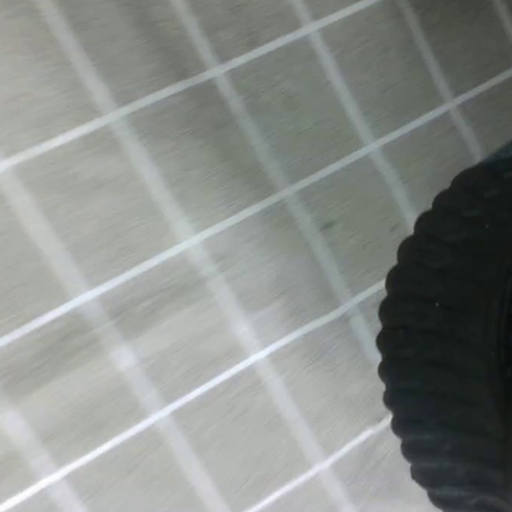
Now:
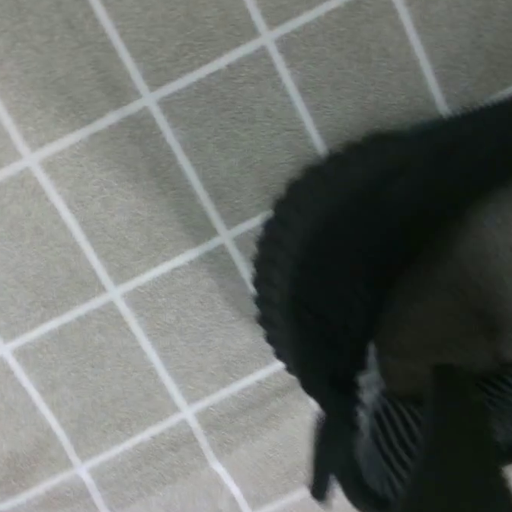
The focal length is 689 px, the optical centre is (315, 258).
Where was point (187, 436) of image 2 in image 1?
out of view
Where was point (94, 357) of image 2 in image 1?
out of view
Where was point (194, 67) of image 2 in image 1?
out of view
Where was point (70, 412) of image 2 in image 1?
out of view
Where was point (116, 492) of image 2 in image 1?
out of view
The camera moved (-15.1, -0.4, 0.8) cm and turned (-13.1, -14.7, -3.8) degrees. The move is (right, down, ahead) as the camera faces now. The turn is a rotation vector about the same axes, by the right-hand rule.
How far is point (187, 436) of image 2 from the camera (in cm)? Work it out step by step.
Match in image 1: out of view, so can't triangulate
Depth ~ 24.0 cm
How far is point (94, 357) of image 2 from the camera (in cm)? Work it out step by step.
Match in image 1: out of view, so can't triangulate
Depth ~ 23.0 cm
